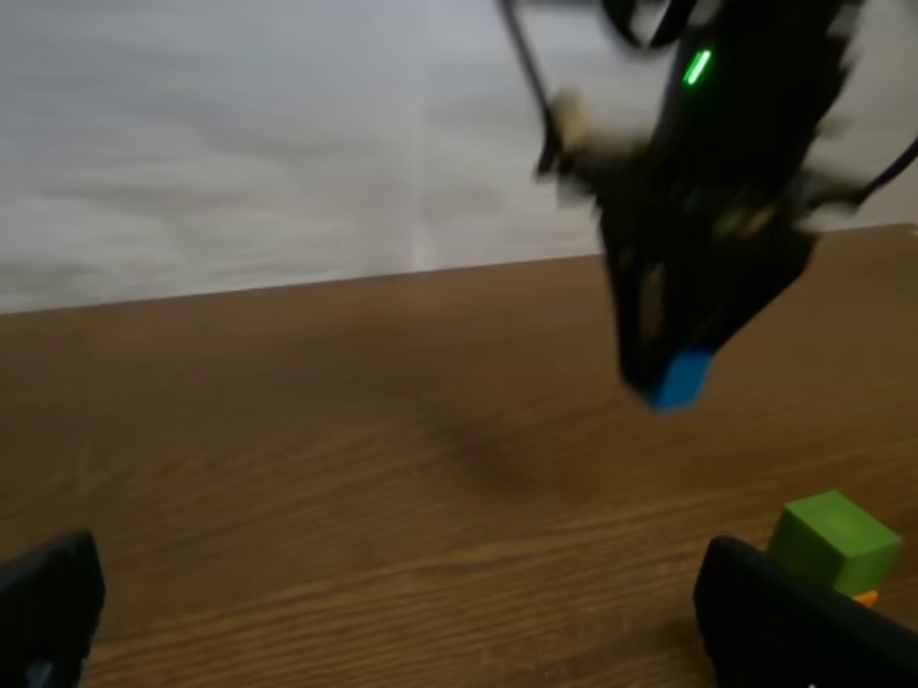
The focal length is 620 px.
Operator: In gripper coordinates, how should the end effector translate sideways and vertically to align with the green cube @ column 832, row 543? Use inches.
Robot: Shift 5.6 in to the right and 3.1 in down.
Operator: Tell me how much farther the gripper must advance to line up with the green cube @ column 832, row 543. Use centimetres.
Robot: Around 9.4 cm forward.
